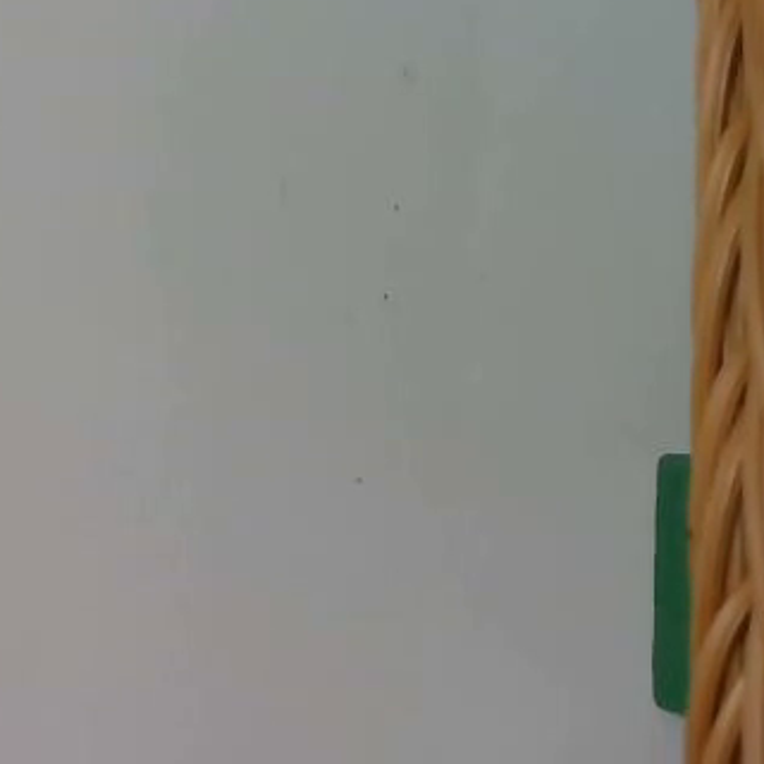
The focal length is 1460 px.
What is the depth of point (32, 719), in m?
0.24
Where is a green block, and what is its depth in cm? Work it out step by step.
Pixel: (664, 691)
Endpoints: (670, 710), (677, 457)
Size in pixels = sqrt((677 - 670)^2 + (710 - 457)^2) = 253 px
Real size ≈ 4.7 cm
Distance = focal length * real size / size in pixels = 1460 * 4.7 / 253 = 27.1 cm
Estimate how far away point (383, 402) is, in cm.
28.3
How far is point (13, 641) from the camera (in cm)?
24.4
